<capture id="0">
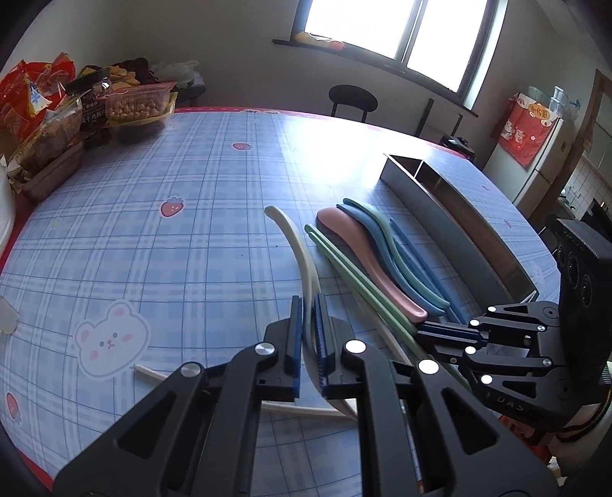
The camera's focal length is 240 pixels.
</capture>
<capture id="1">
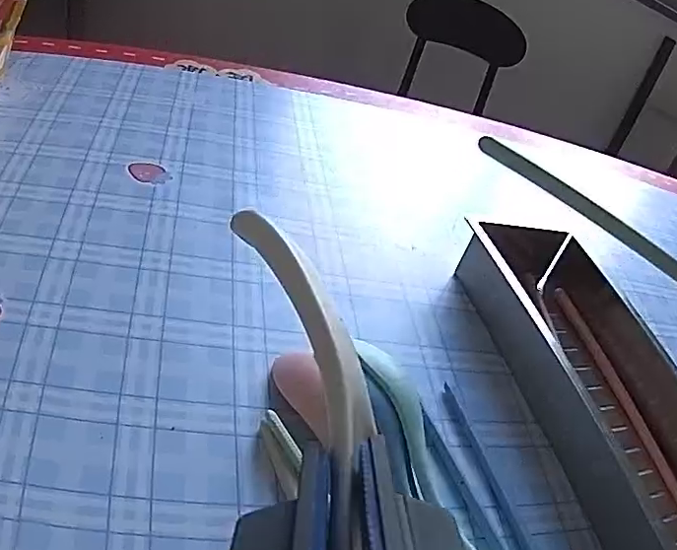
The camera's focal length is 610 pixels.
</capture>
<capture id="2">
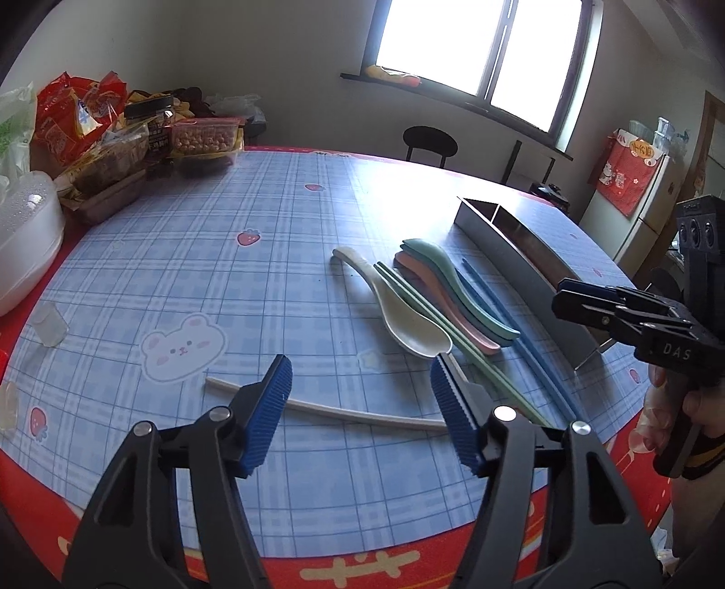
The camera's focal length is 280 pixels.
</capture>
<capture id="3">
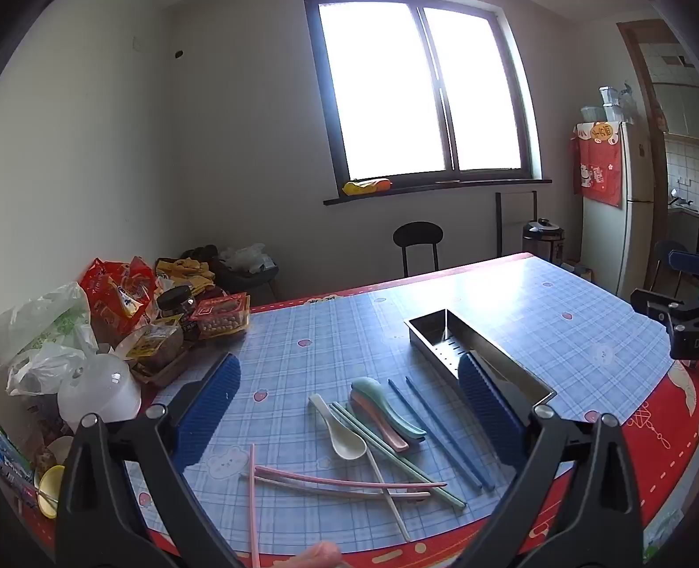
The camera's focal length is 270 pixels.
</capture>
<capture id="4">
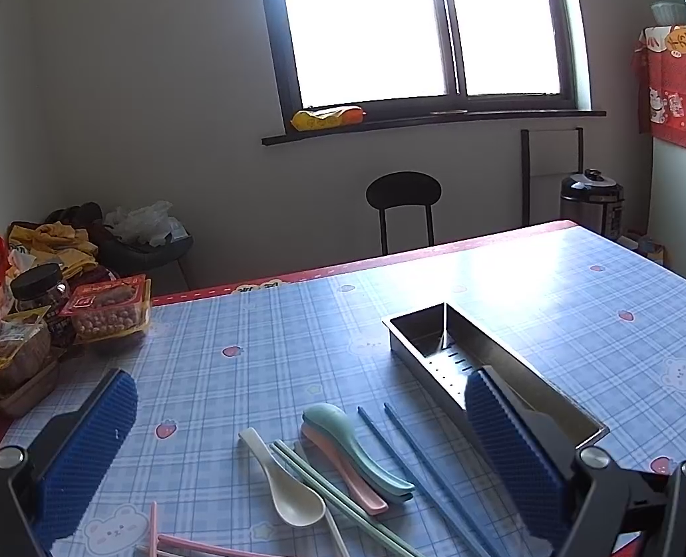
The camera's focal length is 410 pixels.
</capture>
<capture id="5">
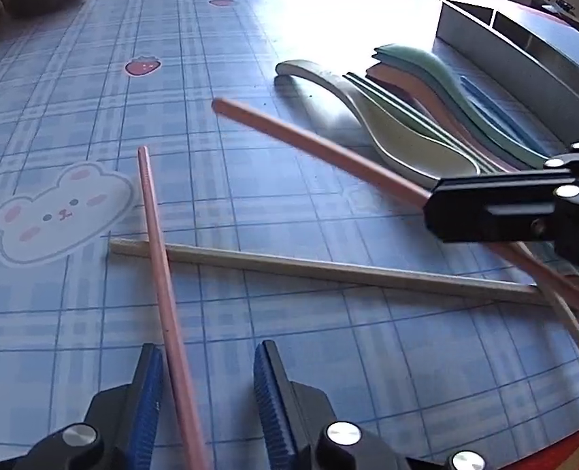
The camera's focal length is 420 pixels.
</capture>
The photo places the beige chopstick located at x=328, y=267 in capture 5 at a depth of 15.5 cm.
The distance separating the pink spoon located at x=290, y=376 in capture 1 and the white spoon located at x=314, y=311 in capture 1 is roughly 14.0 cm.
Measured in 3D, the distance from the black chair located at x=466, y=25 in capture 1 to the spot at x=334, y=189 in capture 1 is 84.4 cm.
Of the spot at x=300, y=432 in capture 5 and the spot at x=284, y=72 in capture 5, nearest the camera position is the spot at x=300, y=432 in capture 5.
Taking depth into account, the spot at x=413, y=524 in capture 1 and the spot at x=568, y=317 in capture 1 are 33.6 cm apart.
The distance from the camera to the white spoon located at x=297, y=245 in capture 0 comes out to 13.7 cm.
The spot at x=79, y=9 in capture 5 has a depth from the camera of 34.8 cm.
